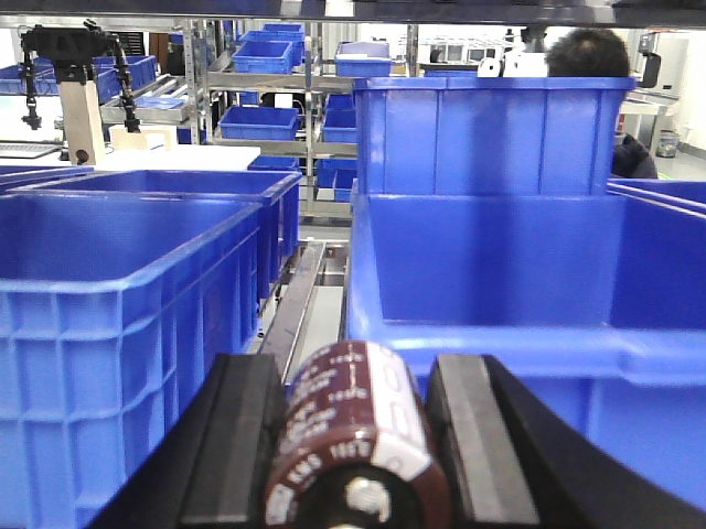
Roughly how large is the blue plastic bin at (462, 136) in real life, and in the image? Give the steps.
Actual size: about 31.2 cm
Edge pixels: (359, 136), (613, 136)
Size in pixels = 613 - 359 = 254 px
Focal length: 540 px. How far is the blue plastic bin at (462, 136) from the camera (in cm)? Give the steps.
Distance from the camera = focal length * actual size / size in pixels = 540 * 31.2 / 254 = 66.3 cm
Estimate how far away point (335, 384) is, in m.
0.103
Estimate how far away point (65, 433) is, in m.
0.304
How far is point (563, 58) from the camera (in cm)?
124.6
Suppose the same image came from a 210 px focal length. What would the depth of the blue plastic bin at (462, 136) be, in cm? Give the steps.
Distance from the camera = focal length * actual size / size in pixels = 210 * 31.2 / 254 = 25.8 cm
